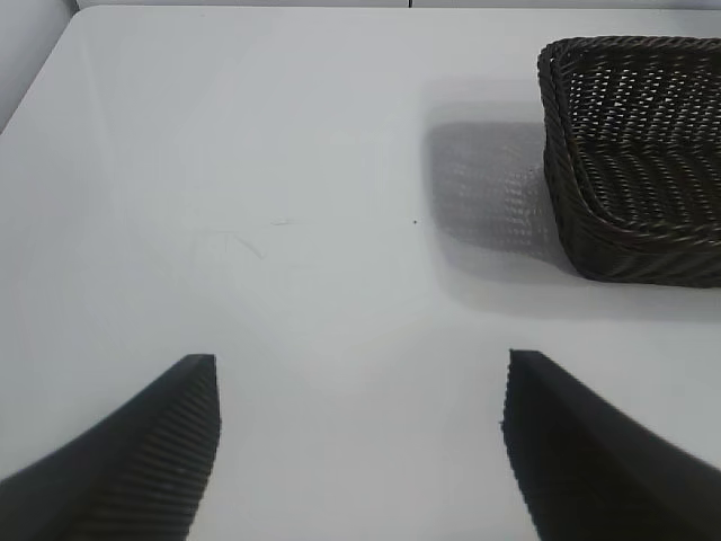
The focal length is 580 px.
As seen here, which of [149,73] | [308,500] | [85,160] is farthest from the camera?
[149,73]

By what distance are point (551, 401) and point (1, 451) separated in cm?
35.1

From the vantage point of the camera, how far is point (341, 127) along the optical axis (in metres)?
0.537

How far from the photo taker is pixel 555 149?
405 millimetres

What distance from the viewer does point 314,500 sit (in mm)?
329

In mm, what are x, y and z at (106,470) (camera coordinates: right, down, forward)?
(-33, 27, 75)

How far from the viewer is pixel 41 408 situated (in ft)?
1.169

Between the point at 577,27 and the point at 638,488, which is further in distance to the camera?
the point at 577,27

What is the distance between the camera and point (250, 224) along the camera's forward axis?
0.460 meters

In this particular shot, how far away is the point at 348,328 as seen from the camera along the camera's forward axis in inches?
15.80

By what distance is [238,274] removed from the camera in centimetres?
42.9

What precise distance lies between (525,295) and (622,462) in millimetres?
352

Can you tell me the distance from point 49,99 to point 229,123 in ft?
0.575

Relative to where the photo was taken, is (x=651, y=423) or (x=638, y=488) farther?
(x=651, y=423)

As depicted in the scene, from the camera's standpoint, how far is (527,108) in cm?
56.0

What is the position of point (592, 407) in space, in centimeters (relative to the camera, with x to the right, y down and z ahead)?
(3.7, 2.5, 9.6)

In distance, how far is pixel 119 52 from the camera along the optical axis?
0.603m

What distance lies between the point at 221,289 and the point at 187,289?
24 mm

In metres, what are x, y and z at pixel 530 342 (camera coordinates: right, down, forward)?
(0.111, 0.059, 0.399)

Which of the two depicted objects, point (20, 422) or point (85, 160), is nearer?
point (20, 422)

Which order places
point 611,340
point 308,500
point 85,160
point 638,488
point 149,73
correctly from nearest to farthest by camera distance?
point 638,488
point 308,500
point 611,340
point 85,160
point 149,73

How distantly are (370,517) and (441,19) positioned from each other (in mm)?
532

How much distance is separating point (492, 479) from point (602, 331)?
13.6 centimetres
